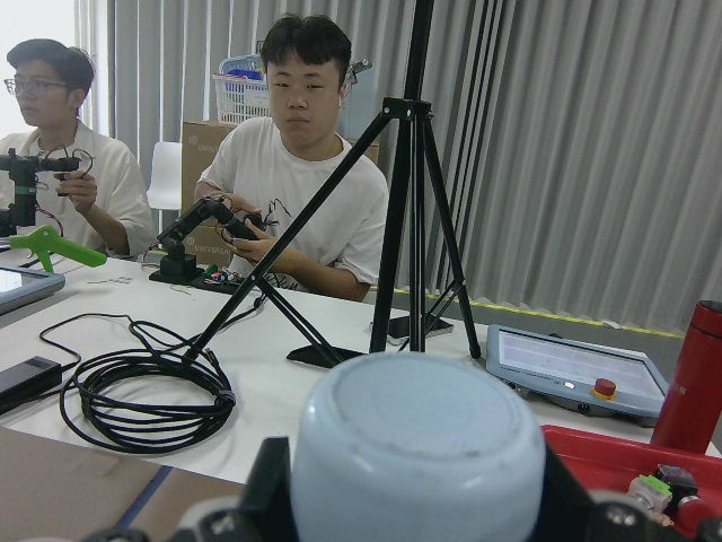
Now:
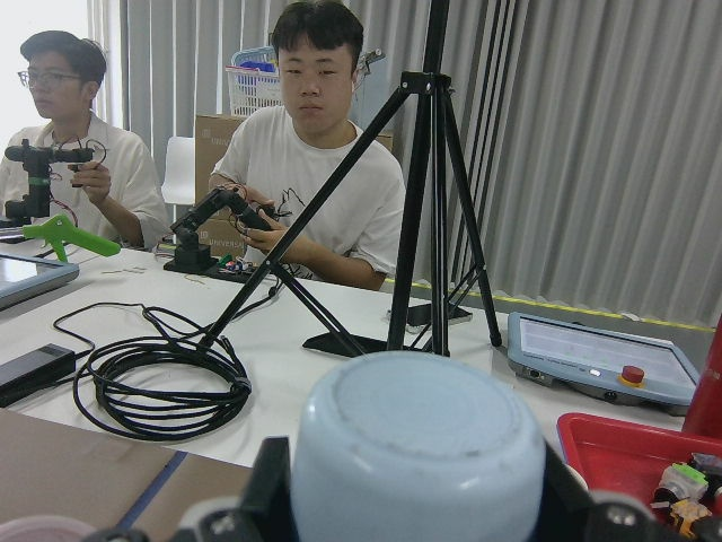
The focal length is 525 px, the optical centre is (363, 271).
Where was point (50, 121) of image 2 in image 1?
[36, 128]
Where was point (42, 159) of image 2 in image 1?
[28, 168]
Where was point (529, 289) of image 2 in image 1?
[513, 297]
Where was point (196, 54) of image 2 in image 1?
[184, 60]
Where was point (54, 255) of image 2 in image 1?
[40, 265]
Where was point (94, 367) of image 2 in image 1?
[80, 380]
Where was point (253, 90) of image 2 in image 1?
[240, 98]
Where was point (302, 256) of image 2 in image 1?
[288, 266]
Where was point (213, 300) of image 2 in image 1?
[199, 312]
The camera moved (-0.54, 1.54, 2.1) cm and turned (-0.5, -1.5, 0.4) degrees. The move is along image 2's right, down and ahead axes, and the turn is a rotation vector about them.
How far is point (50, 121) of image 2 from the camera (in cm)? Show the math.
Match in image 1: (36, 128)
Lens distortion: small
Without the rotation = (36, 128) rotated by (0.5, 1.5, -0.4) degrees = (53, 128)
Disparity in y = 128 - 121 = 7 px, too small to triangulate
Depth by eye ~ 155.9 cm
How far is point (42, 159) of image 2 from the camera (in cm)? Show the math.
Match in image 1: (28, 168)
Lens distortion: small
Without the rotation = (28, 168) rotated by (0.5, 1.5, -0.4) degrees = (46, 167)
Disparity in y = 167 - 159 = 8 px, too small to triangulate
Depth by eye ~ 114.6 cm
